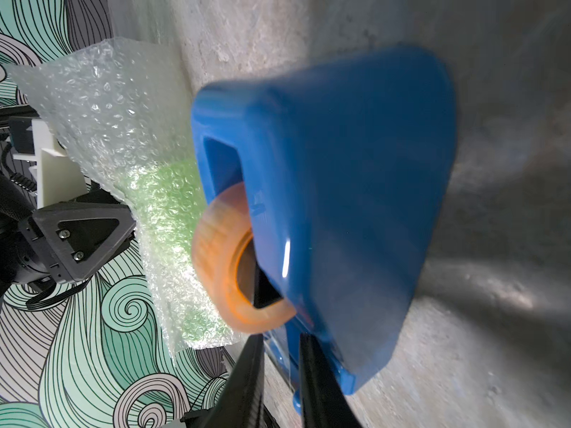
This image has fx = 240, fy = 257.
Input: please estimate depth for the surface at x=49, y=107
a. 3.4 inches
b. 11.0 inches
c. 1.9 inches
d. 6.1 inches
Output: d
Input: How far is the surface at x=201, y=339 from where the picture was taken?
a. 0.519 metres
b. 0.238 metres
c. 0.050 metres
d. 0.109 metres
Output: b
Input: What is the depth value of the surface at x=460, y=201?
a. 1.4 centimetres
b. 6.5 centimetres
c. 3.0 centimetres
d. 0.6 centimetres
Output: b
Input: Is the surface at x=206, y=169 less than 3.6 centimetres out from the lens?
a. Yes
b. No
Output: b
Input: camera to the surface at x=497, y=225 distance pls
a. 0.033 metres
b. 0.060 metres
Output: b
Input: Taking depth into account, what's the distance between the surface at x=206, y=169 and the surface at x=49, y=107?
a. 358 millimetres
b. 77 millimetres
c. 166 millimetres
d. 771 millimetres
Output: c
